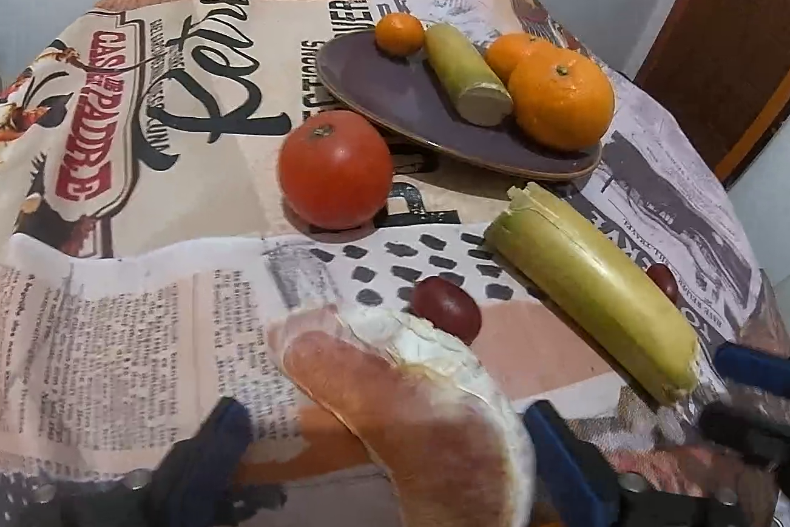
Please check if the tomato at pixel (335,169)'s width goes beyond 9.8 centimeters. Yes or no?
no
